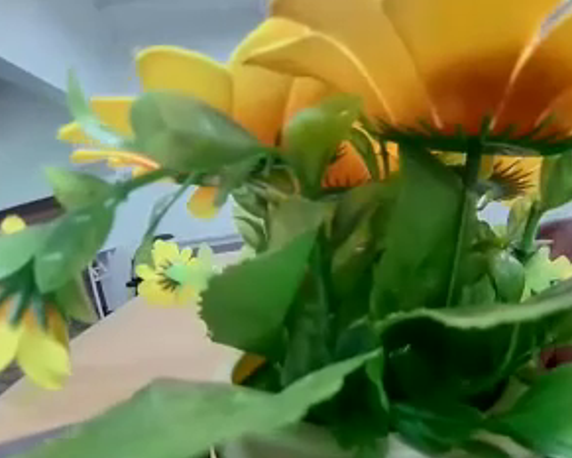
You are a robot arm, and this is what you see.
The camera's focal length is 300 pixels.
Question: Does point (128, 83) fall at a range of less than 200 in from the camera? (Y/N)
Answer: Y.

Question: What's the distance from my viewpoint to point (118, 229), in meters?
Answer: About 3.199 m.

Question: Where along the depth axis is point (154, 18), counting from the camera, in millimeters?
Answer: About 3051 mm.

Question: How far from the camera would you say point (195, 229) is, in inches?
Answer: About 132.2 in.

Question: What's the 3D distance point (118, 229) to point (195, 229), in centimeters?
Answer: About 82.2 cm.

